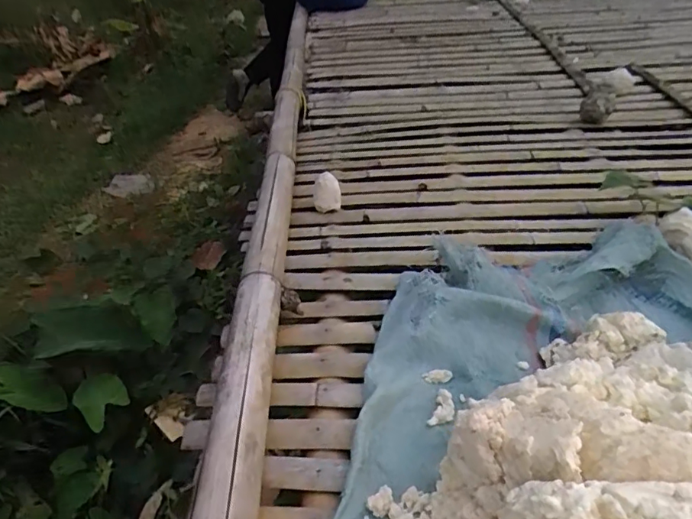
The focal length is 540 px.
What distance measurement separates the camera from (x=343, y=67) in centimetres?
207.2

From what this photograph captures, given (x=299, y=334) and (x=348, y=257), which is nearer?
(x=299, y=334)

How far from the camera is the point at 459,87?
5.683 feet

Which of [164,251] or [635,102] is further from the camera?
[164,251]

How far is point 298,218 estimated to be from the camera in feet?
3.846

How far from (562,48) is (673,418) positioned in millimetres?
1682

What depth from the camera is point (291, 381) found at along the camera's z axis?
796mm

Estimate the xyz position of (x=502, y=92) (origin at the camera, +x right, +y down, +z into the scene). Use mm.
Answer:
(478, -510, 1659)

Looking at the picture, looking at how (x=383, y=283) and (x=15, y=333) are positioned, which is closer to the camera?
(x=383, y=283)

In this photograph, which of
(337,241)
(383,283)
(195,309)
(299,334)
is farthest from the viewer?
(195,309)

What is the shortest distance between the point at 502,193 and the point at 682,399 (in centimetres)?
74.6

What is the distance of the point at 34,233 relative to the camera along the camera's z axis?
2.275 m

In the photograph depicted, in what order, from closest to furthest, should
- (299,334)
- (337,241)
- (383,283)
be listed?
(299,334) < (383,283) < (337,241)

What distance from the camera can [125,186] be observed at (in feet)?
8.089

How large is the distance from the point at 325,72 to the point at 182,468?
1452 mm

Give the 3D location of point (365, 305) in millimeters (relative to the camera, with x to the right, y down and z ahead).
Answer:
(34, 80, 935)

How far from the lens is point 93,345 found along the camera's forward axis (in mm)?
1471

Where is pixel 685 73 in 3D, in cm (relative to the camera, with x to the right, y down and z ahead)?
(101.5, -55.5, 162.8)

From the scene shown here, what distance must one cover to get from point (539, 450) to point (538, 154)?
3.240 ft

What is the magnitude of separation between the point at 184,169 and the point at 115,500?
1551mm

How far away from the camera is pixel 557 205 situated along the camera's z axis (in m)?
1.140

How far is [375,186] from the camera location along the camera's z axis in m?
1.280

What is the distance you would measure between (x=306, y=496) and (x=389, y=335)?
0.264 m
